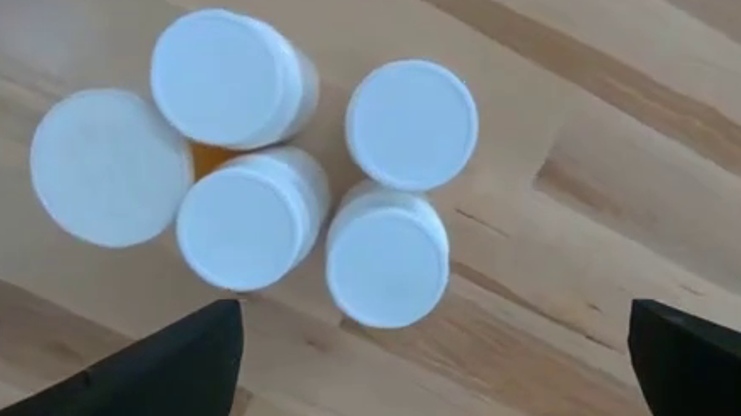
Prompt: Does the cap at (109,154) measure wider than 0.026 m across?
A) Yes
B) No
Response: A

